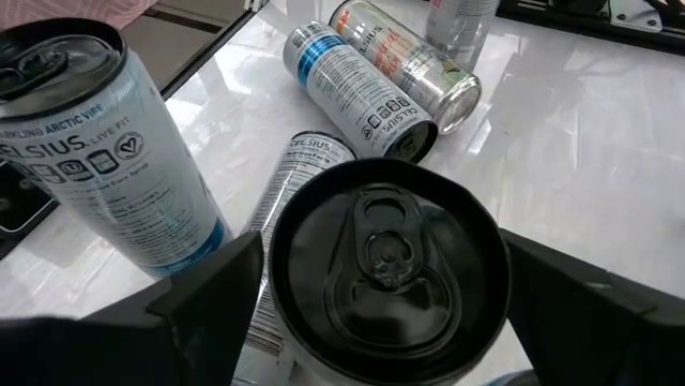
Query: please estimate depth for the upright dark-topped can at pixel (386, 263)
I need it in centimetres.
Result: around 7.9 centimetres
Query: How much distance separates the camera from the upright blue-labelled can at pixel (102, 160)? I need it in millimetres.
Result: around 121 millimetres
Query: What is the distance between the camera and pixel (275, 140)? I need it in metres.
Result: around 0.304 metres
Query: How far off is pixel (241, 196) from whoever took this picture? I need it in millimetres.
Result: around 271 millimetres
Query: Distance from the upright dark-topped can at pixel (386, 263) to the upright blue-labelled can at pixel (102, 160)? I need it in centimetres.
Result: around 10.7 centimetres
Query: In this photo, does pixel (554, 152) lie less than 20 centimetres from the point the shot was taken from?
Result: no
